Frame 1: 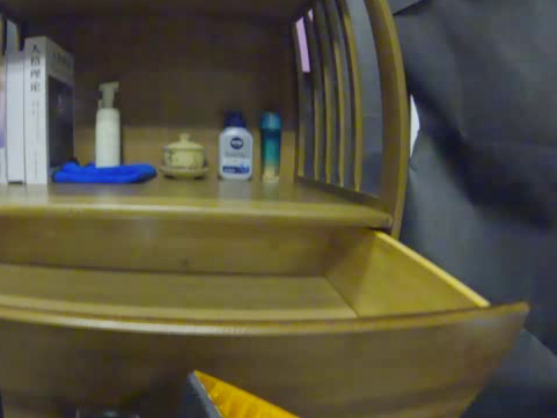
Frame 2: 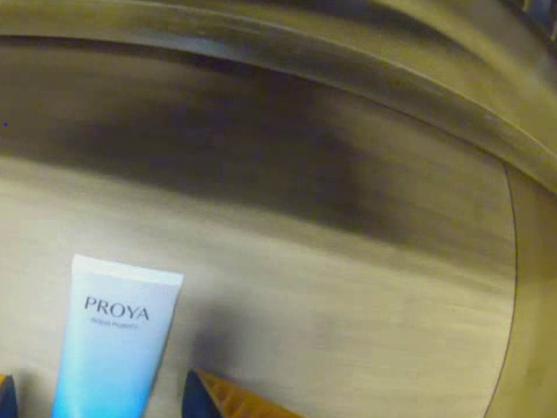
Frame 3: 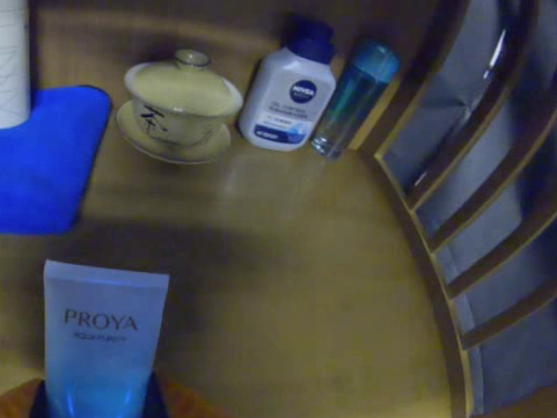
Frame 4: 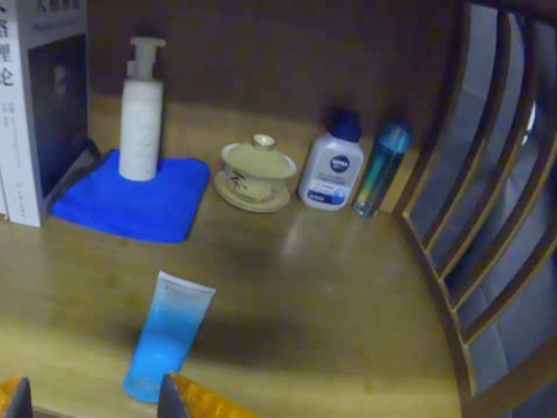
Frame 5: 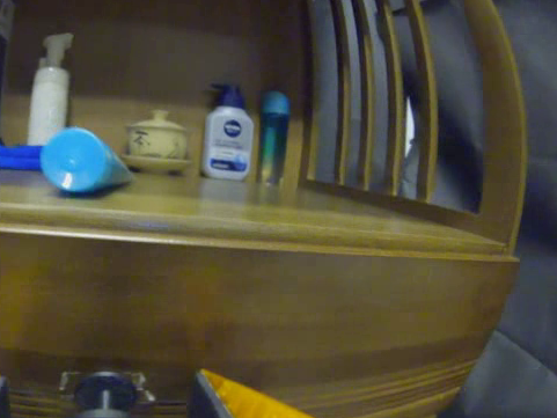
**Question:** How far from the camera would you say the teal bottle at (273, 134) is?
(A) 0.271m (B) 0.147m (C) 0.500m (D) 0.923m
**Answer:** C

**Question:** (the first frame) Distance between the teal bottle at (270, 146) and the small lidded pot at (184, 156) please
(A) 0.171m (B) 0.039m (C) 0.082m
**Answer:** A

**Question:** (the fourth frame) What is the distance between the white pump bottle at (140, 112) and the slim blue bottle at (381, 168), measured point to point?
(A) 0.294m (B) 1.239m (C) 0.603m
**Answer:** A

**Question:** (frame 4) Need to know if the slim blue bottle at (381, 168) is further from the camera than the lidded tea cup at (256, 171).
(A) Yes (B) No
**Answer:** A

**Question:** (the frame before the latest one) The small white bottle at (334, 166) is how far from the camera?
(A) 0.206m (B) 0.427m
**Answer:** B

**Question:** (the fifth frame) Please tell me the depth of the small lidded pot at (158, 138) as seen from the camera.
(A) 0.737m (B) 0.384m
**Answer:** B

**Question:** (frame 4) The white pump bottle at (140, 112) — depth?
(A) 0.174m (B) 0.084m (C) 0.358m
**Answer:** C

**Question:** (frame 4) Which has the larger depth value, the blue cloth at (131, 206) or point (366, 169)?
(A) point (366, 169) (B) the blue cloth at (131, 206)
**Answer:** A

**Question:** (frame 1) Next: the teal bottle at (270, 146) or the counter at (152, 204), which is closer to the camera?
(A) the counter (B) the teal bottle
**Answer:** A

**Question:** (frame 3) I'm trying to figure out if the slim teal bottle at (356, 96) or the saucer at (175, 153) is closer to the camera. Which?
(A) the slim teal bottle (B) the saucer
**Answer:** B

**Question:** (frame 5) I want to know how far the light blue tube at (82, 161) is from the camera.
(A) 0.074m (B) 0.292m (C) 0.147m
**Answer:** C

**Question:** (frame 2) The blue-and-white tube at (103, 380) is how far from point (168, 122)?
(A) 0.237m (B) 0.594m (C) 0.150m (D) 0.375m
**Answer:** C

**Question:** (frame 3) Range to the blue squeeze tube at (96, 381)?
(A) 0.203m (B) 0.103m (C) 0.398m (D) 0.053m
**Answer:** B

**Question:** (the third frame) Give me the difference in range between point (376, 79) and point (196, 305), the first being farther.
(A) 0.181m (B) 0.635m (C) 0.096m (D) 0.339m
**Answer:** C

